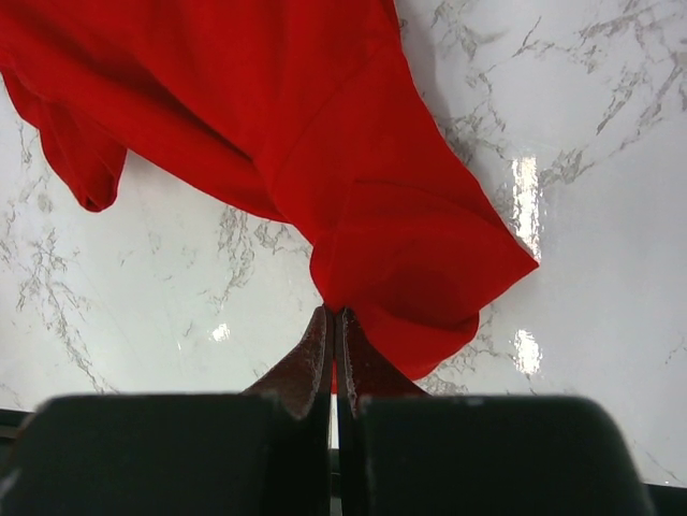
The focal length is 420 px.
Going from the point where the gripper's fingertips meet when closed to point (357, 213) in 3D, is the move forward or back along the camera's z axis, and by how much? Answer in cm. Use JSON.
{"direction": "forward", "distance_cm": 2.9}

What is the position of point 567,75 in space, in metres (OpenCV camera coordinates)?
(0.093, -0.075, 0.171)

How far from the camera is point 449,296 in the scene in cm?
18.8

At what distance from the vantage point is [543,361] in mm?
207

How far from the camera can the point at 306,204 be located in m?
0.199

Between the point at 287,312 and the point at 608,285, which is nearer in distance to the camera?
the point at 608,285

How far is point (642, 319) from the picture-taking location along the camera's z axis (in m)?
0.188

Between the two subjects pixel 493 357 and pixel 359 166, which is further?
pixel 493 357

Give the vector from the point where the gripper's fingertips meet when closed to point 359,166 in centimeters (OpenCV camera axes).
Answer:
(1.0, -6.3, 4.1)

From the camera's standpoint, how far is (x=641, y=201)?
0.577 ft

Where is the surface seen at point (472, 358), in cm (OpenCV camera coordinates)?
(6.8, 5.2, 21.7)

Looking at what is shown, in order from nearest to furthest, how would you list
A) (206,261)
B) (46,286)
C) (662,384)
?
1. (662,384)
2. (206,261)
3. (46,286)

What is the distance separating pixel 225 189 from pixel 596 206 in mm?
172

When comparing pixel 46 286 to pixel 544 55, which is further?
pixel 46 286

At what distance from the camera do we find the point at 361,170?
0.190 metres

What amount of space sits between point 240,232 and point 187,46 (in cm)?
9.6

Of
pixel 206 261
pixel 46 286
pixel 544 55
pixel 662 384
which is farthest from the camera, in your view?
pixel 46 286

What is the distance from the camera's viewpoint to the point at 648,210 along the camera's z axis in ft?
0.577

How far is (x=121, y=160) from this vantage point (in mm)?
223

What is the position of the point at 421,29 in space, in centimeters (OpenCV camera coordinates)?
(3.5, -10.0, 18.2)

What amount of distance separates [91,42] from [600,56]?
22.6 cm

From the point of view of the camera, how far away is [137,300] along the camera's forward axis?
0.902 feet

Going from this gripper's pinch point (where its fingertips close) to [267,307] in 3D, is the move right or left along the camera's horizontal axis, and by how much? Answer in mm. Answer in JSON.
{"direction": "left", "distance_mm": 41}

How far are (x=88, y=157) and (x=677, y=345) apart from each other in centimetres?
30.4

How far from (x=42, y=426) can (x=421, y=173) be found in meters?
0.171

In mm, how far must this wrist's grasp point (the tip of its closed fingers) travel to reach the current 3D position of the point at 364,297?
18

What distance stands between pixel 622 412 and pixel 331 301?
162mm
